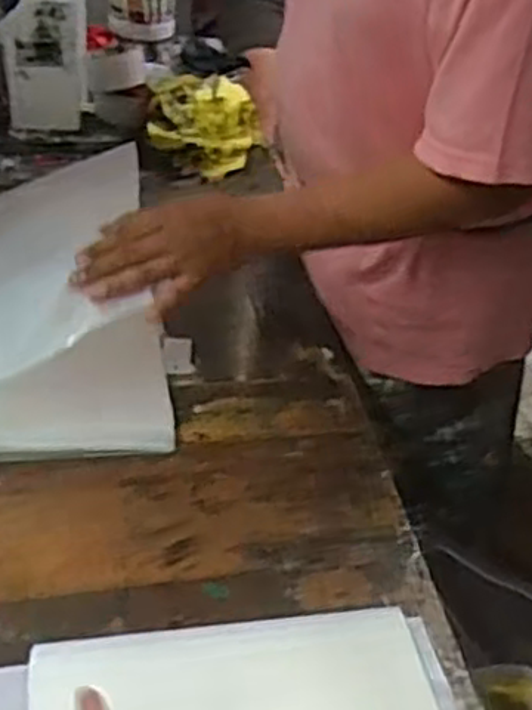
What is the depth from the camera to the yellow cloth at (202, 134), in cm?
135.3
